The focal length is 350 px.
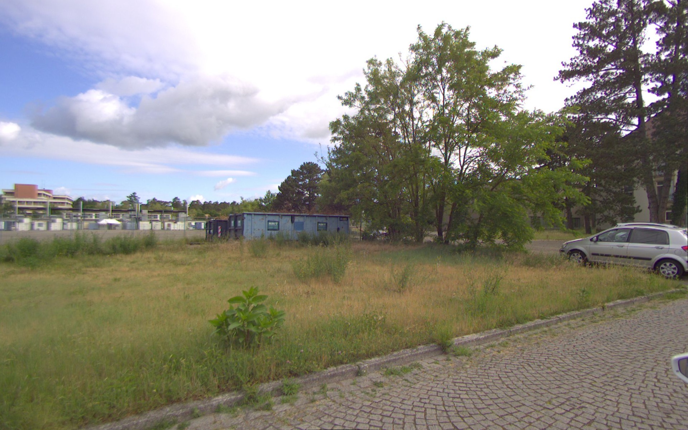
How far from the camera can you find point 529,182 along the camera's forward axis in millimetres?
13017

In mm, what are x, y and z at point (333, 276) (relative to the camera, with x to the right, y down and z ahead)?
(-335, 1407, 8699)

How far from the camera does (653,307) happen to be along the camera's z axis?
6611mm

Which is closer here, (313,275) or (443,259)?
(313,275)

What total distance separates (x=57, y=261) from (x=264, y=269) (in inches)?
278

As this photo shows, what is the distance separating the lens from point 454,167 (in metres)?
16.0

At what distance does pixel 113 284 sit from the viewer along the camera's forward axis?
820 cm

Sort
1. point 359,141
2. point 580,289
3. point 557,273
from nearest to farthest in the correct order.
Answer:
point 580,289 < point 557,273 < point 359,141

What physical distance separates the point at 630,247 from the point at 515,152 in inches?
177

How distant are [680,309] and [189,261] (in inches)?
513

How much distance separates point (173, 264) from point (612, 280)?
12316 mm

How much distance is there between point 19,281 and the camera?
8132 mm

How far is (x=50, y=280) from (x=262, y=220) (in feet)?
34.2

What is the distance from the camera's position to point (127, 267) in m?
11.1

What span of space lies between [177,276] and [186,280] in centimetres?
78

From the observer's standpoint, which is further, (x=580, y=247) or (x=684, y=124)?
(x=684, y=124)

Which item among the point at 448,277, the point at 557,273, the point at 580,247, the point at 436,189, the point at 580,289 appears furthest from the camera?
the point at 436,189

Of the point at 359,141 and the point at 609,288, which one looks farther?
the point at 359,141

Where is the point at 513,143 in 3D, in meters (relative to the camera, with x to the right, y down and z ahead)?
(5.55, -2.35, 11.72)

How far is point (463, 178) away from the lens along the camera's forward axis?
1396 centimetres

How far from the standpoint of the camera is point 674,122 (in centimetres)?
2445

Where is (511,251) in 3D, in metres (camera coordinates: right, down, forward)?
(6.23, 1.24, 13.32)

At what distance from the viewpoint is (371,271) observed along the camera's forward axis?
985 cm
